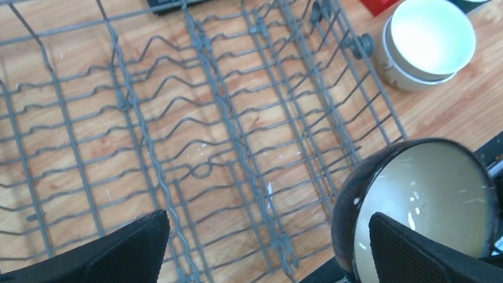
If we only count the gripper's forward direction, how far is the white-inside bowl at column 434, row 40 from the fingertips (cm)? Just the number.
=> 35
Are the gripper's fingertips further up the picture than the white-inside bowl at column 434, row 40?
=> no
